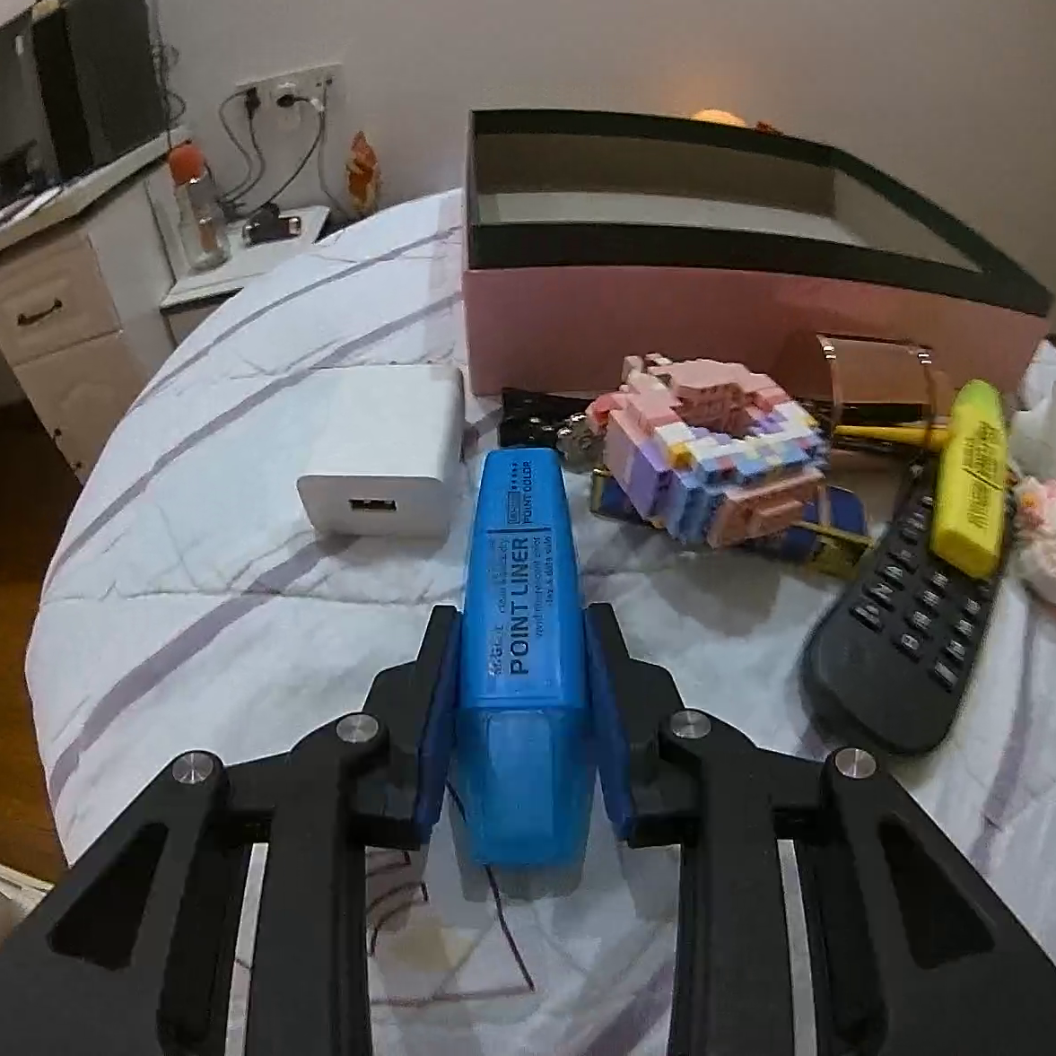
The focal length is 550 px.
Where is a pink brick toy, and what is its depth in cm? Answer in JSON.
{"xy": [716, 458], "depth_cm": 11.3}
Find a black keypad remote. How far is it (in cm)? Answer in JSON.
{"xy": [890, 660], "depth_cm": 10.0}
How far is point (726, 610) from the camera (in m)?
0.126
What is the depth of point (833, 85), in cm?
101.2
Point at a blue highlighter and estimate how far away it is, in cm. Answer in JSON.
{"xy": [521, 721], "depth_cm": 9.3}
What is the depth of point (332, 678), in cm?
11.3
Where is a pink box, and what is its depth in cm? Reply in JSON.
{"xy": [616, 235], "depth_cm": 15.0}
